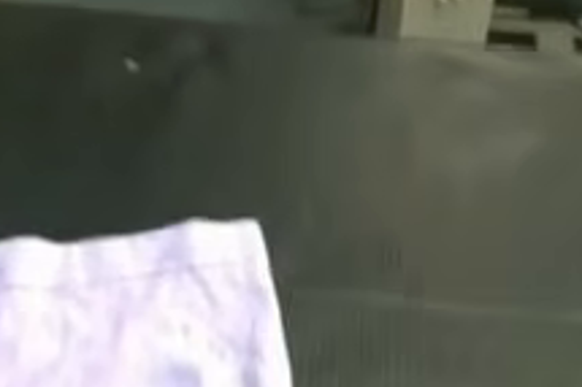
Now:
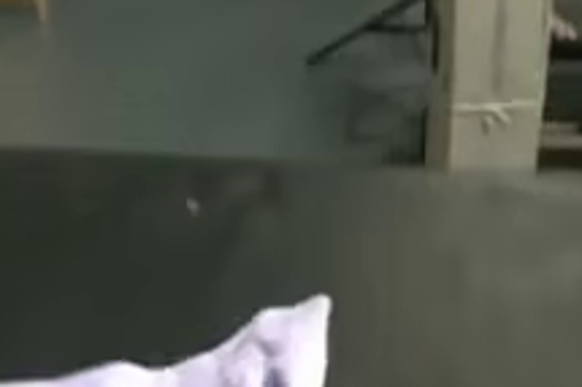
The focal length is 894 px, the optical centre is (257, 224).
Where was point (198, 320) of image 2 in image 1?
[128, 188]
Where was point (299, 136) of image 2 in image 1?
[247, 8]
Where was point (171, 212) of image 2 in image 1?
[108, 70]
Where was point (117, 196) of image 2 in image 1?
[52, 51]
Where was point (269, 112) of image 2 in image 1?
out of view
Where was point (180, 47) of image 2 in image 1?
out of view
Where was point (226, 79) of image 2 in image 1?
out of view
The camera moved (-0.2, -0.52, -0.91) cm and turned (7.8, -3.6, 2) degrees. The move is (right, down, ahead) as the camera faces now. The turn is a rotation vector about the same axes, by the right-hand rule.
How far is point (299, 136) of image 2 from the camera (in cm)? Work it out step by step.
Match in image 1: (247, 8)
Lens distortion: small
With the camera's turn undone = (247, 8) rotated by (-7.8, 3.6, -2) degrees = (298, 133)
Disparity in y = 133 - 136 = -3 px, too small to triangulate
Depth by eye ≈ 200.1 cm
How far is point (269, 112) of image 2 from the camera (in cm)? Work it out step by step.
Match in image 1: out of view, so can't triangulate
Depth by eye ≈ 210.5 cm
